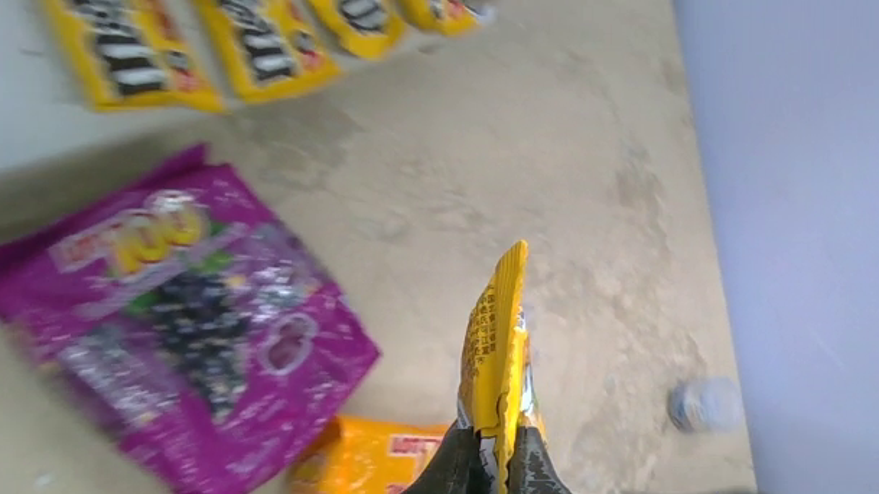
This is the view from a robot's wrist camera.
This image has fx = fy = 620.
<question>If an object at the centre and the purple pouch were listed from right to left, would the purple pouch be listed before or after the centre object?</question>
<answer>after</answer>
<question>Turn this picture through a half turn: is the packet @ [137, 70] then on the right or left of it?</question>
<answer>right</answer>
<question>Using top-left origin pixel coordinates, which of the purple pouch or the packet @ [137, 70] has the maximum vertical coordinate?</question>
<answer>the purple pouch</answer>
